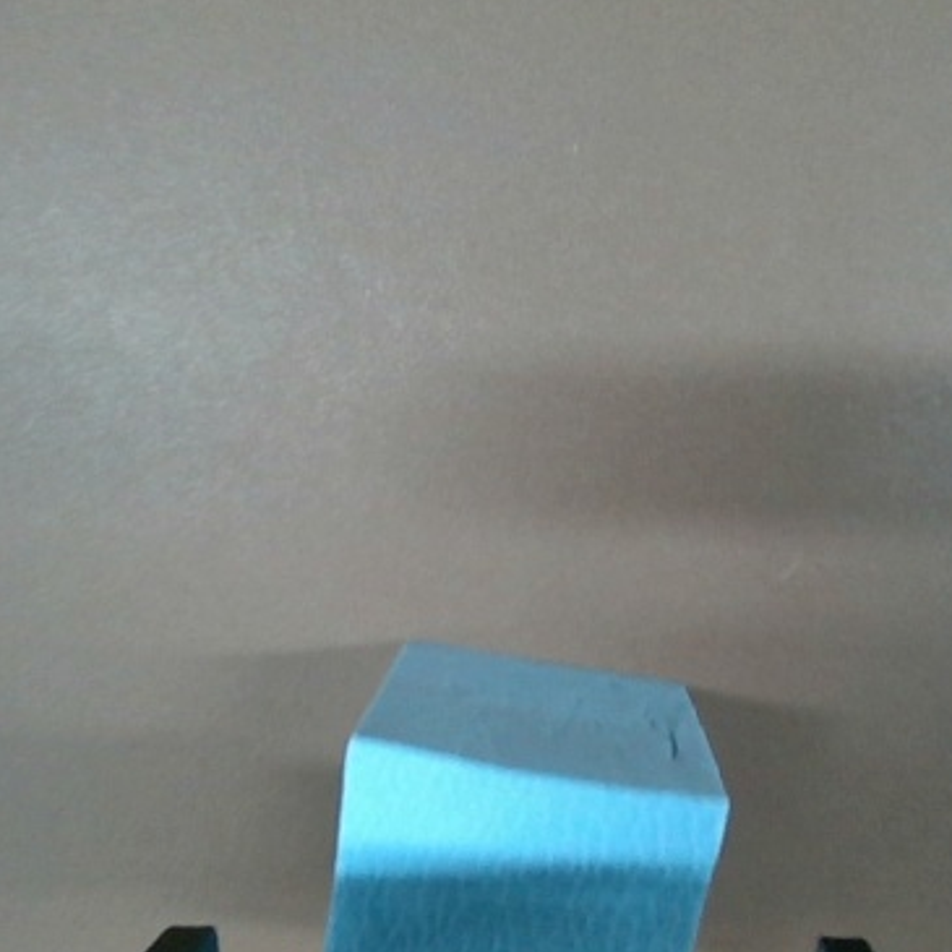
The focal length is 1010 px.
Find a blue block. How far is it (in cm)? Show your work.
Position in the image: (525, 877)
Opposite edges: (335, 855), (704, 911)
Size in the image = √((704 - 335)² + (911 - 855)²) = 373 px
Physical size ≈ 5.5 cm
Depth = focal length · physical size / size in the image = 1010 · 5.5 / 373 = 14.9 cm
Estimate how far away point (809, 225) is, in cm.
18.9
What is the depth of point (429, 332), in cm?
19.2
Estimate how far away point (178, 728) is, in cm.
20.7
